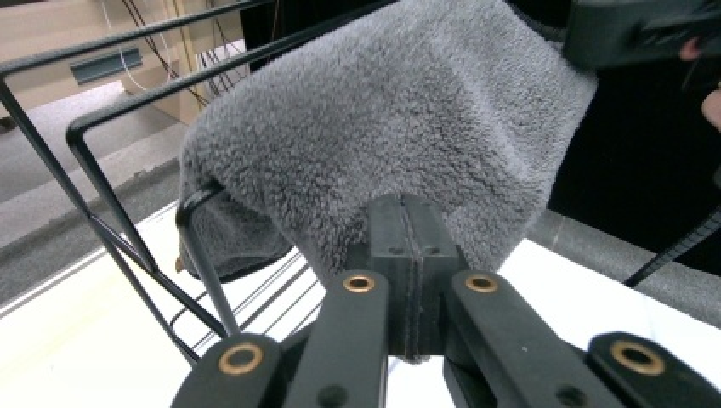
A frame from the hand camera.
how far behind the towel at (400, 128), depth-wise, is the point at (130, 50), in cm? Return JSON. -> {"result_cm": 108.6}
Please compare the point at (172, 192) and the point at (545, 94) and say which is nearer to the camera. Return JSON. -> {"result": "point at (545, 94)"}
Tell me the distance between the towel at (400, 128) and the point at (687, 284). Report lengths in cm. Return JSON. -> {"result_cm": 143.6}
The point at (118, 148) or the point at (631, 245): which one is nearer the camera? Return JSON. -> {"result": "point at (631, 245)"}
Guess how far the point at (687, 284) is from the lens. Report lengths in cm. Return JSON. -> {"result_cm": 111.9}
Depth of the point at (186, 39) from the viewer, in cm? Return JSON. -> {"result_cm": 133.5}
